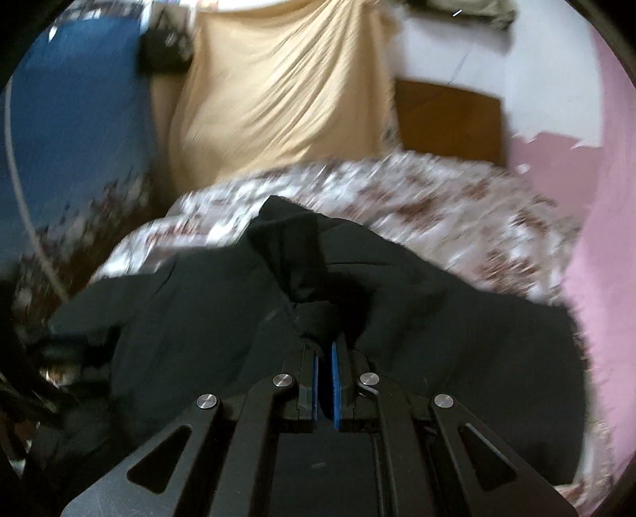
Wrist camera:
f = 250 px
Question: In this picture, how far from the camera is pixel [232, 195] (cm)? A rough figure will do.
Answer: 73

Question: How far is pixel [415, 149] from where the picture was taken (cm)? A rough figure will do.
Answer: 120

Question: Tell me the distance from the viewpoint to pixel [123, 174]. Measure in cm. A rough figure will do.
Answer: 78

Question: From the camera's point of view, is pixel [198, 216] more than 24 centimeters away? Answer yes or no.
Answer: yes

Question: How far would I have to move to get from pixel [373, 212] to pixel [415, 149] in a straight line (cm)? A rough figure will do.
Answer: 84

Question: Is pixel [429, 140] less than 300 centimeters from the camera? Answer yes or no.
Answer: yes

